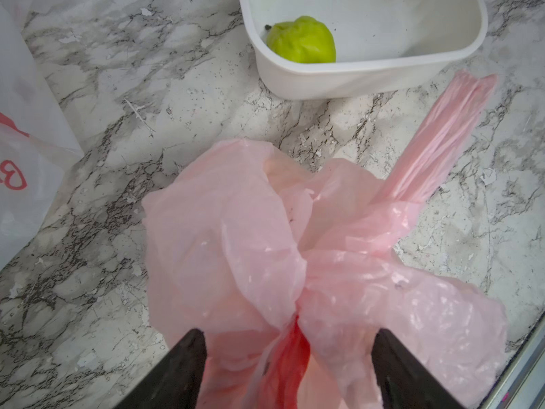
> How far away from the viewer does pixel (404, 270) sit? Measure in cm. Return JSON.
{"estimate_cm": 10.5}
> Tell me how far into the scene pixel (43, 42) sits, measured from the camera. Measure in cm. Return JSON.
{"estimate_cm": 25.7}
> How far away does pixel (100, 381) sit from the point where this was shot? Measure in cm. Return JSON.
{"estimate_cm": 21.2}
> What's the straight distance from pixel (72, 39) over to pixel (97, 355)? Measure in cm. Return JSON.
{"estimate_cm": 30.1}
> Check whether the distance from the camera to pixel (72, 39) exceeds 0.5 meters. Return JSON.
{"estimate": false}
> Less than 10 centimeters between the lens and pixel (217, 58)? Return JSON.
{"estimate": false}
